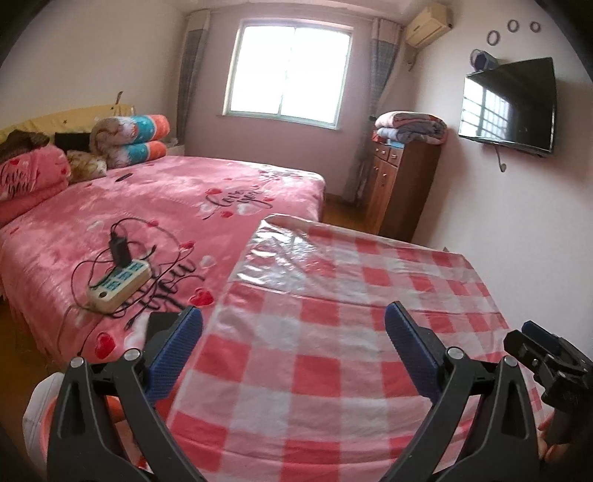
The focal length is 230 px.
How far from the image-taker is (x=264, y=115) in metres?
2.41

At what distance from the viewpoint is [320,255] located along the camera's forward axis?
457mm

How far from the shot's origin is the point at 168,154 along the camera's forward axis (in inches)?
81.85

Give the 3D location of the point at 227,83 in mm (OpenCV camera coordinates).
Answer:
(-806, -1960, 2220)

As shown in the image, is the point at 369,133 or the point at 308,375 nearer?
the point at 308,375

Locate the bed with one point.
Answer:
(155, 200)

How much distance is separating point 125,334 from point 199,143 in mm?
2853

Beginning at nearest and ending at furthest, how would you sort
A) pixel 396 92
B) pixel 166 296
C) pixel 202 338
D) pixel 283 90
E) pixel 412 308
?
1. pixel 202 338
2. pixel 412 308
3. pixel 166 296
4. pixel 396 92
5. pixel 283 90

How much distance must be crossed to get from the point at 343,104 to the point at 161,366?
2774 millimetres

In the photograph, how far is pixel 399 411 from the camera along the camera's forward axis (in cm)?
18.9

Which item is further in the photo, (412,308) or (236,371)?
(412,308)

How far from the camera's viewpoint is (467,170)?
100.1 centimetres

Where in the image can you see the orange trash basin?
(111, 402)

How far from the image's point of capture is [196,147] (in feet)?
8.57

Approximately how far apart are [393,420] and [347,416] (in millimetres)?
57

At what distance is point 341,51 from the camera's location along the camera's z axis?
1.94 meters

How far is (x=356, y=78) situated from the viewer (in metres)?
2.03

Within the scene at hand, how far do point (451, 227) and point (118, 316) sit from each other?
155.5 centimetres

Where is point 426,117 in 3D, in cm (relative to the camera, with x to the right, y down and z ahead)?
(92.6, -86.3, 120.3)
